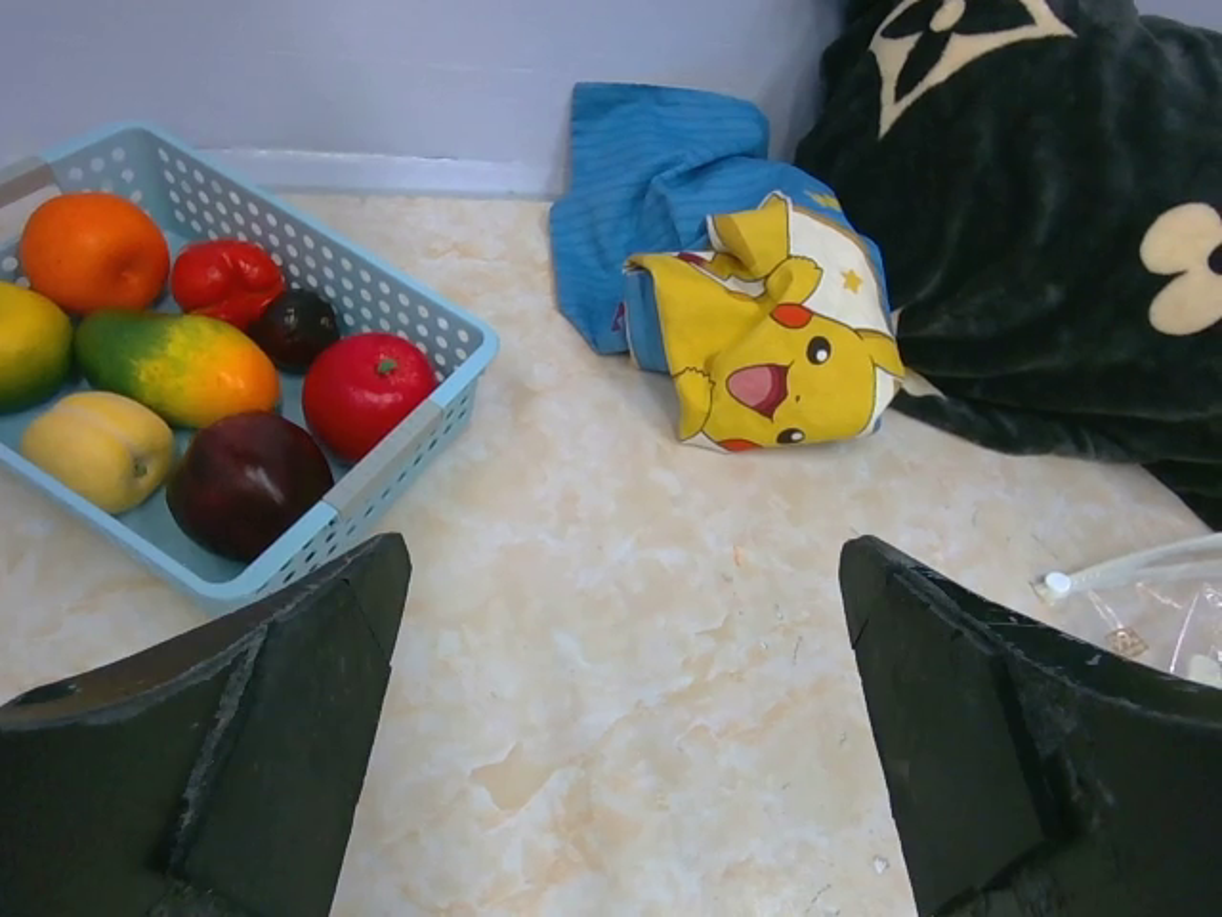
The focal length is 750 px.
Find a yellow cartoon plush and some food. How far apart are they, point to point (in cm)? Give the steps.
Yellow cartoon plush: at (774, 363), depth ≈ 48.3 cm
Food: at (210, 383), depth ≈ 40.6 cm
Gap across the image ≈ 32.5 cm
Depth gap = 48.3 - 40.6 = 7.7 cm
Distance = √(gap across the image² + depth gap²) = √(32.5² + 7.7²) = 33.4 cm
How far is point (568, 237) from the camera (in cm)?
59.9
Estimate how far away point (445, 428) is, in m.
0.454
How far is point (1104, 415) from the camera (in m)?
0.558
